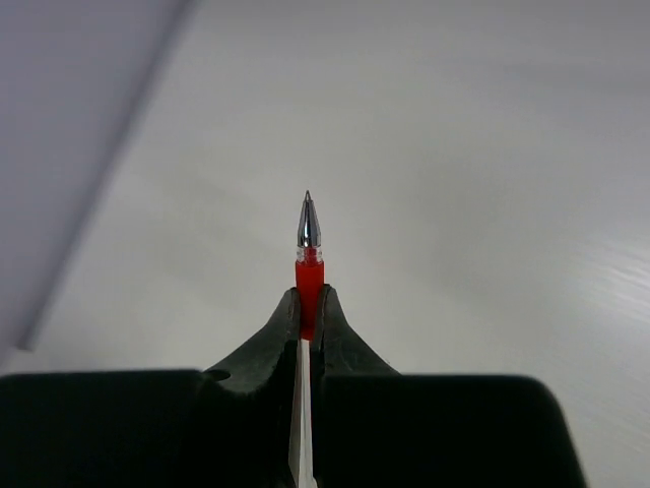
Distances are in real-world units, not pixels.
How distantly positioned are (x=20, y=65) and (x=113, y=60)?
105 millimetres

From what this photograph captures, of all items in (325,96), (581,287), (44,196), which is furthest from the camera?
(44,196)

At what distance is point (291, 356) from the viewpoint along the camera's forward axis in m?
0.09

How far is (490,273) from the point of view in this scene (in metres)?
0.29

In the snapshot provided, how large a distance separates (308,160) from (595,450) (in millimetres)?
318

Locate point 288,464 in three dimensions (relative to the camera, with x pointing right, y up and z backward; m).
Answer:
(-0.007, -0.039, -0.072)

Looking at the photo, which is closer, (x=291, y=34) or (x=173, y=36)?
(x=291, y=34)

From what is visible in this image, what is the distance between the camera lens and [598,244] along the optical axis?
266 millimetres

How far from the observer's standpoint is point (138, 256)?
0.48 m

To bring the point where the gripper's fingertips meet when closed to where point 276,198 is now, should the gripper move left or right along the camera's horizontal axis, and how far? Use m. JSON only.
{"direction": "left", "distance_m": 0.045}

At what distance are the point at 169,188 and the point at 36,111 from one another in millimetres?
187

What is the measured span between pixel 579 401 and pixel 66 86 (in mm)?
619

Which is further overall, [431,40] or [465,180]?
[431,40]

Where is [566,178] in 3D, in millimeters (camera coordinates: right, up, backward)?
(171, 49, -285)

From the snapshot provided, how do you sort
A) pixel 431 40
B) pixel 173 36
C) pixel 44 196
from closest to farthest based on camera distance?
pixel 431 40 < pixel 44 196 < pixel 173 36

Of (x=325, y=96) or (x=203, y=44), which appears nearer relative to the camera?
(x=325, y=96)

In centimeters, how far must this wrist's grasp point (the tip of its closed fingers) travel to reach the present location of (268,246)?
25.0

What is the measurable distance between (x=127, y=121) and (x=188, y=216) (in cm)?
22.2

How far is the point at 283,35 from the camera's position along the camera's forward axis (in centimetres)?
45.9

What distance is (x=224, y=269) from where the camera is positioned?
0.41 meters

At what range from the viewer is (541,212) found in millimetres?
287

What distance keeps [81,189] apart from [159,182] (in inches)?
5.78

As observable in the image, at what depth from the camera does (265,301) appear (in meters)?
0.38

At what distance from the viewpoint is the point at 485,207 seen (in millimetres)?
307

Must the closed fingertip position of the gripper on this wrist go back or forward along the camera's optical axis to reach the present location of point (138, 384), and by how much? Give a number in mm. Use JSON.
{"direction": "back", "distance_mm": 115}

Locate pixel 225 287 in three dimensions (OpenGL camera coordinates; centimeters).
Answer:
(-10.2, -4.1, -40.5)

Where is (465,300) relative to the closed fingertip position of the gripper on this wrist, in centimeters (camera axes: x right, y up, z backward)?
(10.8, -2.0, -14.8)
